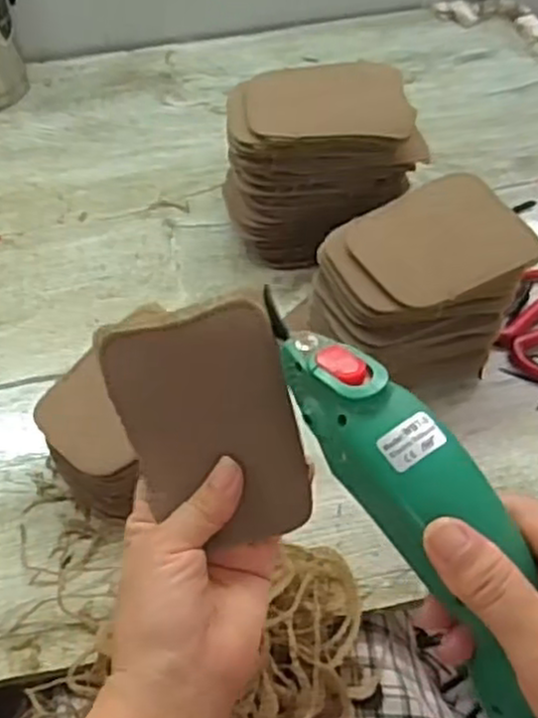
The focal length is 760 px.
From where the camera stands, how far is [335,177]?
1.958 feet

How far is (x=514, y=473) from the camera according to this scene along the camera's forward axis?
54.6 cm

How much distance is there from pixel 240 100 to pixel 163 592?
0.40 metres

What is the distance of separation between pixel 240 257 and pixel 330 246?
14.6 centimetres

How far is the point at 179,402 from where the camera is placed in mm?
356

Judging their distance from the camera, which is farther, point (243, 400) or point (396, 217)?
point (396, 217)

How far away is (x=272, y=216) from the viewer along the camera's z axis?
61.1 cm

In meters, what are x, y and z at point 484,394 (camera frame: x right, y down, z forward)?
(0.161, 0.028, 0.580)

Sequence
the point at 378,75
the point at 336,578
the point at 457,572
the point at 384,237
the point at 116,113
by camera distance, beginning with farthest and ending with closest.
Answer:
the point at 116,113 > the point at 378,75 > the point at 384,237 > the point at 336,578 > the point at 457,572

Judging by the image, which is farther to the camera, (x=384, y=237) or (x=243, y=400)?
(x=384, y=237)

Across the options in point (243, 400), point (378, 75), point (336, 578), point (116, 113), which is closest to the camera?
point (243, 400)

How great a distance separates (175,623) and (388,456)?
0.12m

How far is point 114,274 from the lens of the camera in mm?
631

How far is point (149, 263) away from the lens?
0.64m

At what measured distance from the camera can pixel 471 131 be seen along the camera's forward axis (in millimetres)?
743

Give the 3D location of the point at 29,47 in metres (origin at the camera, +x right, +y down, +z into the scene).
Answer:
(-0.247, -0.319, 0.791)

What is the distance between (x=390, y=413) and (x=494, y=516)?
5.6 centimetres

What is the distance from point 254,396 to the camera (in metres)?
0.35

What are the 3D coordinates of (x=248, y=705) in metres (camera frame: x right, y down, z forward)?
(-0.011, 0.198, 0.416)

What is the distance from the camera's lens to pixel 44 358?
581mm

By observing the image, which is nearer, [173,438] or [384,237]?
[173,438]

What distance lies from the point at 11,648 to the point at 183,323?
0.25 m

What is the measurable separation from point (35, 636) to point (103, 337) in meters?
0.22
